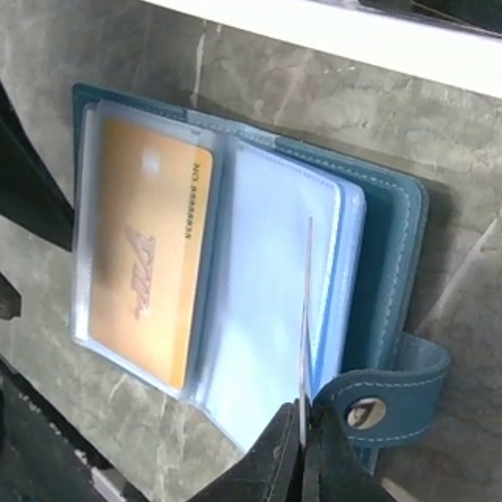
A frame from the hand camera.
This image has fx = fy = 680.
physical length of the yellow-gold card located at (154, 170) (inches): 3
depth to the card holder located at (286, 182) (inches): 7
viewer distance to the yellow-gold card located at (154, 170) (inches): 9
